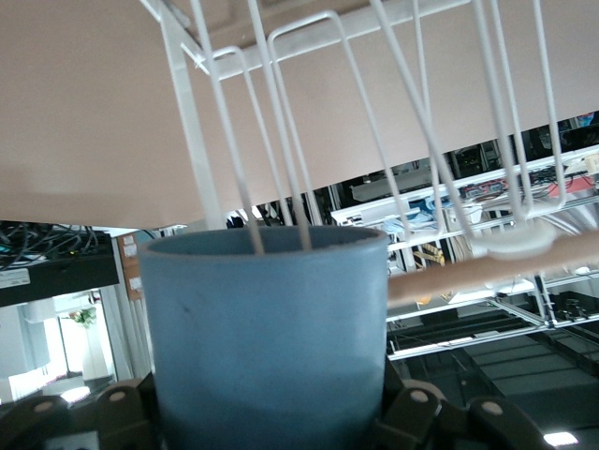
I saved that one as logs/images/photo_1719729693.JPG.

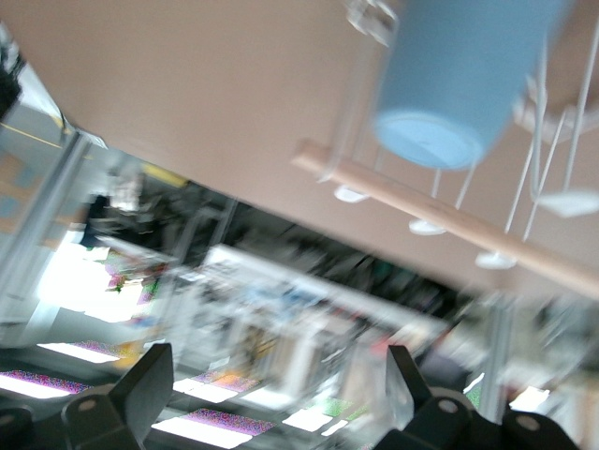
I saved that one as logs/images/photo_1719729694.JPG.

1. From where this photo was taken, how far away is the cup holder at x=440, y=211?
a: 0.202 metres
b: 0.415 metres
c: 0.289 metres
a: 0.202 metres
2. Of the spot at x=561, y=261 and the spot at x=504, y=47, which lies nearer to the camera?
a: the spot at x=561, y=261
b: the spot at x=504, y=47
b: the spot at x=504, y=47
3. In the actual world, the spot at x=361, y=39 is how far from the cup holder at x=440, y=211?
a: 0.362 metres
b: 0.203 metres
b: 0.203 metres
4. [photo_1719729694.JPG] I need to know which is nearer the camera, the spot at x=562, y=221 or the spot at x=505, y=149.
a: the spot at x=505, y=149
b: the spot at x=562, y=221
a: the spot at x=505, y=149
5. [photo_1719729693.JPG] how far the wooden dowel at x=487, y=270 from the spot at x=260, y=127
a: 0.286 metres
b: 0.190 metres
a: 0.286 metres
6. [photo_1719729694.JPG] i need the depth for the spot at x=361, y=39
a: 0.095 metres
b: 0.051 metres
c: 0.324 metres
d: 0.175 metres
c: 0.324 metres
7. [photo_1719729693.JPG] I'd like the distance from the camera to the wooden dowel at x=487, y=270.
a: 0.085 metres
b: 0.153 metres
b: 0.153 metres
